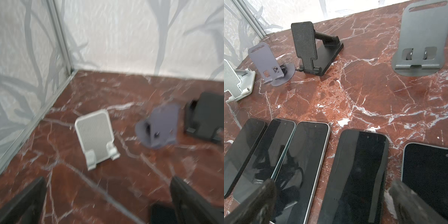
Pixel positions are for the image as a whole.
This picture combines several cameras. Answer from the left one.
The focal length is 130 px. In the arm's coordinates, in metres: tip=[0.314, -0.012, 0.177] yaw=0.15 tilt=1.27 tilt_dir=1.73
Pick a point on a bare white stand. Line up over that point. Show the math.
Bare white stand: at (95, 135)
Spot straight below the gripper: (110, 220)
Offset right in the image ≈ -0.027 m
Offset up in the image ≈ 0.114 m
Image right, in the arm's axes = (cos(yaw), sin(yaw)) = (cos(0.15), sin(0.15)) = (0.989, 0.149)
Image up, in the arm's axes = (-sin(yaw), cos(yaw)) = (-0.149, 0.989)
Move = offset right × image right + offset up × image up = -0.027 × (0.989, 0.149) + 0.114 × (-0.149, 0.989) = (-0.044, 0.109) m
Goal = tip + move = (0.314, -0.012) + (-0.044, 0.109) = (0.270, 0.097) m
Length of the move = √((-0.044)² + 0.109²) = 0.118 m
Lined up before moving (within 0.02 m)? 0.118 ≥ 0.02, so no
